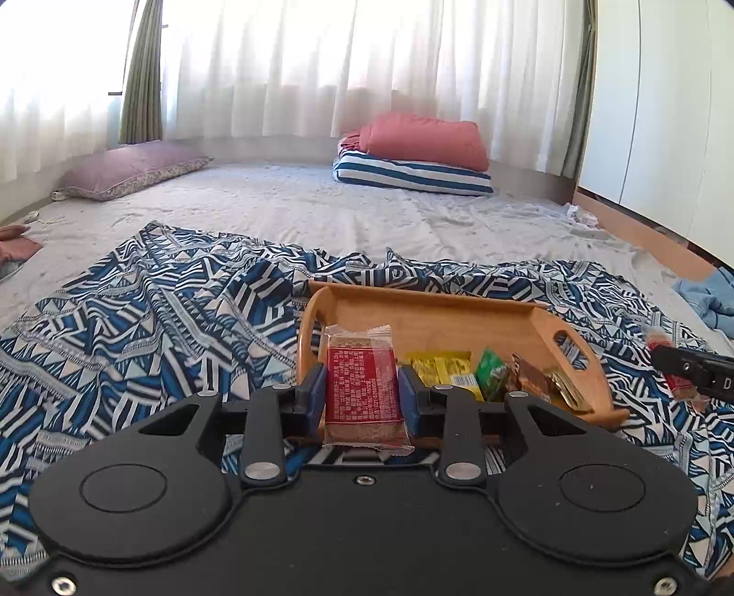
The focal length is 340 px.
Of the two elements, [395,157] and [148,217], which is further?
[395,157]

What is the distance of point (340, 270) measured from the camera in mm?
562

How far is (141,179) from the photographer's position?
1.04 meters

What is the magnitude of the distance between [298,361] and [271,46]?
1624 mm

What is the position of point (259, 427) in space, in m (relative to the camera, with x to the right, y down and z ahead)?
(-0.026, 0.034, 0.076)

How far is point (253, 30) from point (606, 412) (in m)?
1.86

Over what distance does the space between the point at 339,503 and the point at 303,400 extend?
0.169 feet

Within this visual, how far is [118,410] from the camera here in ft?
0.77

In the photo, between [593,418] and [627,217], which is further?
[627,217]

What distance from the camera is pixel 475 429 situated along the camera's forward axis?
0.245ft

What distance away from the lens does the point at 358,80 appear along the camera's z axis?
143.1 centimetres

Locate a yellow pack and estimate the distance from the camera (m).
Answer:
(443, 368), 0.345 m

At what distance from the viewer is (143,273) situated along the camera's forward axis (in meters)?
0.46

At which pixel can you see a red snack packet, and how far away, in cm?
[362, 390], 14.8 cm

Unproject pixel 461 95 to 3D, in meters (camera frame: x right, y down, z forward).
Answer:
(0.484, -0.978, 1.483)

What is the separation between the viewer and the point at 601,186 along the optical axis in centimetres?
129.3

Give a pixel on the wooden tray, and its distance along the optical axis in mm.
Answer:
(436,311), 486 mm

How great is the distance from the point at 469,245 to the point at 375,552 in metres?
0.82

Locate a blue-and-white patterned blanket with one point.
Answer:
(184, 311)

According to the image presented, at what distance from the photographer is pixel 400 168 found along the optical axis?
4.166 ft

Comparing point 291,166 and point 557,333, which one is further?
point 291,166
